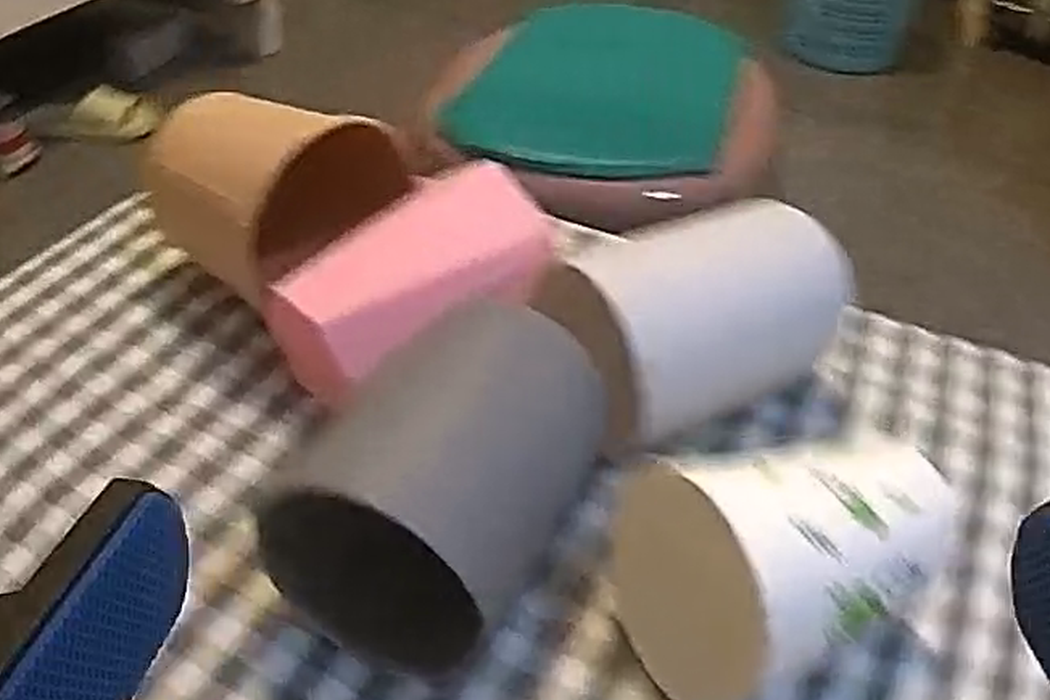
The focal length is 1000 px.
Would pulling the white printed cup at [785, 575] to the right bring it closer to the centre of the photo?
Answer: no
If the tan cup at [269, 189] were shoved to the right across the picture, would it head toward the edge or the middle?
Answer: the middle
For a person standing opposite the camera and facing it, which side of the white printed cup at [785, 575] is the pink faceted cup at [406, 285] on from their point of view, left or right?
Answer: right
